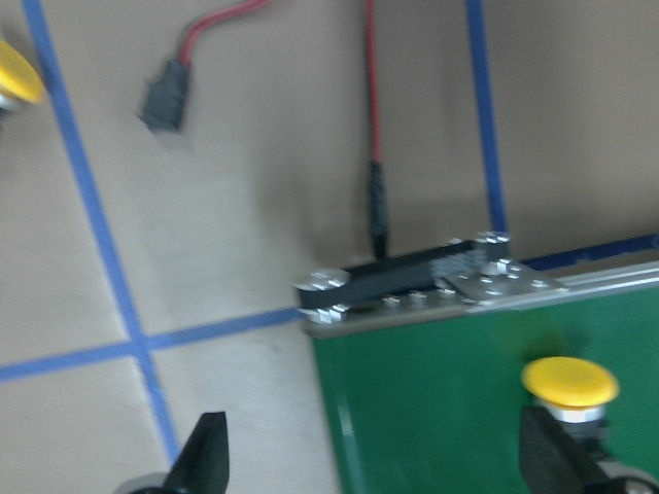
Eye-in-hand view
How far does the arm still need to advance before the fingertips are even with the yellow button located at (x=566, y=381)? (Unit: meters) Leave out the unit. 0.077
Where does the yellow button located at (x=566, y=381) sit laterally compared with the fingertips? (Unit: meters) 0.104 right
